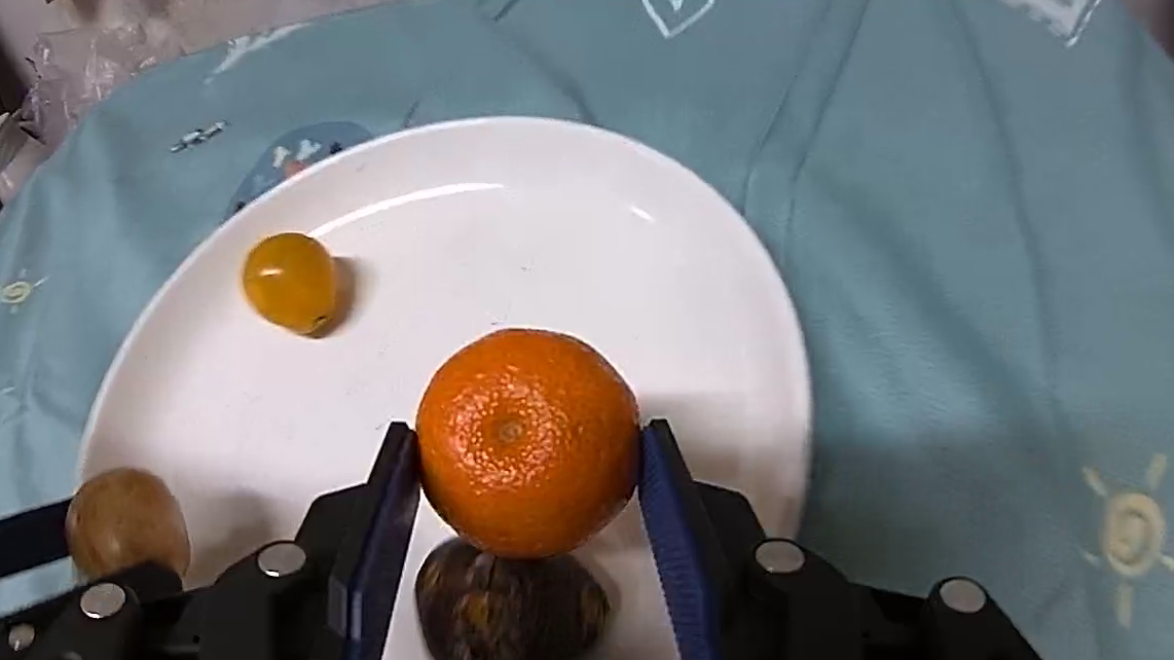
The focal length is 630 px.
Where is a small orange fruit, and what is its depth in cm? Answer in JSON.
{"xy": [527, 426], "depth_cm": 10.8}
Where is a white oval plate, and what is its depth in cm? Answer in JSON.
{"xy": [476, 226], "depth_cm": 25.0}
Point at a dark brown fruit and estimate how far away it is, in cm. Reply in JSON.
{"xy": [504, 625], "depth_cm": 13.0}
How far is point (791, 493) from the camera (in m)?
0.130
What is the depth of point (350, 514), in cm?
9.0
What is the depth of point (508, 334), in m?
0.122
